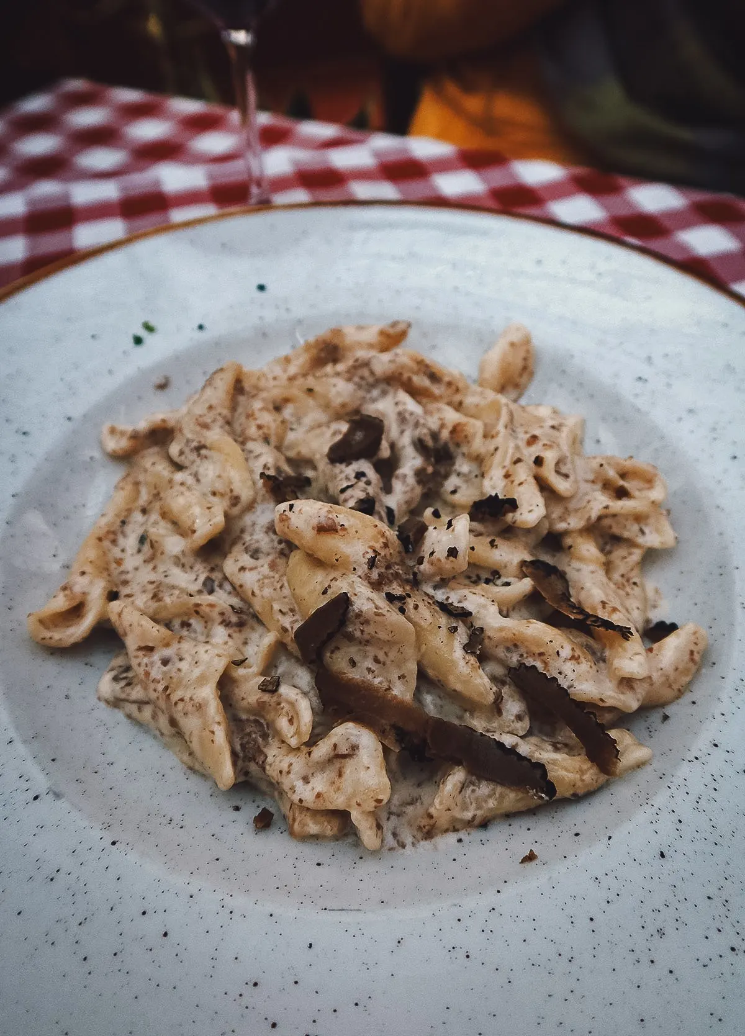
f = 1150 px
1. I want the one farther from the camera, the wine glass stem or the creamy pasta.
The wine glass stem.
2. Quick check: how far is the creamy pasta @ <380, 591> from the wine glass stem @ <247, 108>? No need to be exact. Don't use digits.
Twenty-three centimetres.
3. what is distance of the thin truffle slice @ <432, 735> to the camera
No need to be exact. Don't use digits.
Twenty-eight centimetres.
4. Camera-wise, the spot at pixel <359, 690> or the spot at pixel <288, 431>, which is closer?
The spot at pixel <359, 690>.
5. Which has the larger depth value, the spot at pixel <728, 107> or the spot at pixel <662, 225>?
The spot at pixel <728, 107>.
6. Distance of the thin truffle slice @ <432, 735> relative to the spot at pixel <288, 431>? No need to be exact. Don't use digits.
Twelve centimetres.
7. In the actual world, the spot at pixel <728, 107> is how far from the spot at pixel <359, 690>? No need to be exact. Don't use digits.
Forty-three centimetres.
